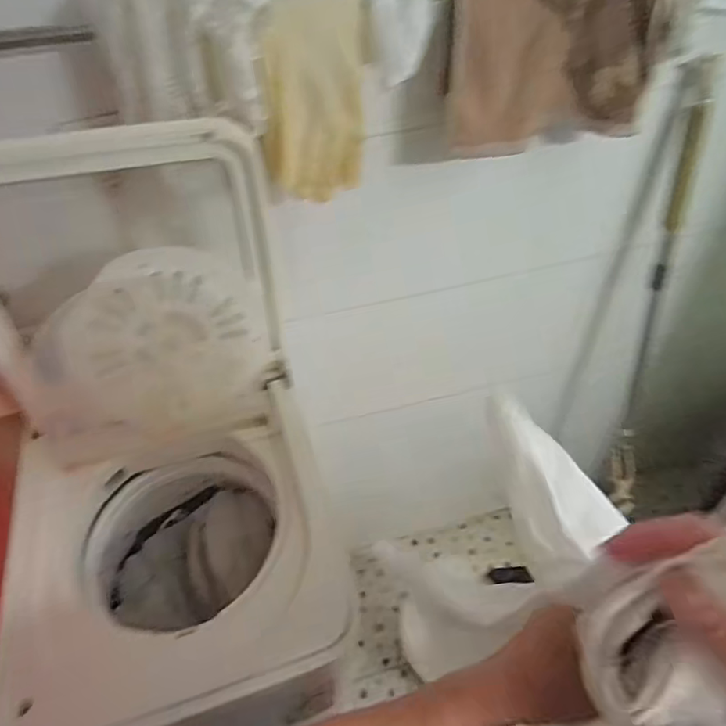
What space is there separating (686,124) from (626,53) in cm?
23.2

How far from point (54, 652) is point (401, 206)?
687 millimetres

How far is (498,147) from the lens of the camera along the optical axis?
0.693 metres

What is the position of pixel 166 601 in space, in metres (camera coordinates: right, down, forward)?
(-0.267, 0.316, 0.717)

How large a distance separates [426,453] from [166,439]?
0.375 metres

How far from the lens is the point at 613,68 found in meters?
0.688

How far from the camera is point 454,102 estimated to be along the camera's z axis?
649mm

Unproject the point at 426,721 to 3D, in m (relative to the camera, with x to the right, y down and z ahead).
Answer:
(0.039, 0.235, 0.381)

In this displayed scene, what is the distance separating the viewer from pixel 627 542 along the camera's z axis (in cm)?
28.2

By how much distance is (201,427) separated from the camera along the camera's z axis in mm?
758

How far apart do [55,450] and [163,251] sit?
0.996 feet

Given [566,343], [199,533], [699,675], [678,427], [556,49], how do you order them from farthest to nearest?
[678,427] > [566,343] > [199,533] > [556,49] > [699,675]

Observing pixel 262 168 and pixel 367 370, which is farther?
pixel 367 370

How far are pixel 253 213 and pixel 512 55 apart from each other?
0.358 metres

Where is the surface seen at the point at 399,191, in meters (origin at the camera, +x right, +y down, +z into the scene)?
(0.049, -0.249, 0.756)

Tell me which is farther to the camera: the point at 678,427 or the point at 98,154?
the point at 678,427

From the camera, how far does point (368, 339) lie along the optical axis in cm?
80.1

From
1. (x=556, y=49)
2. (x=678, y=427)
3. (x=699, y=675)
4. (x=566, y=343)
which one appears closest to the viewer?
(x=699, y=675)

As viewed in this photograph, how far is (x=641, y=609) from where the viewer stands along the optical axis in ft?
0.866

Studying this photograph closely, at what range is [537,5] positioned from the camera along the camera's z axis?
1.912 ft

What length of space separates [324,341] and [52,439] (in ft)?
1.287

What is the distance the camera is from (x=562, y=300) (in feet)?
3.613

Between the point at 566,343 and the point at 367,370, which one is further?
the point at 566,343
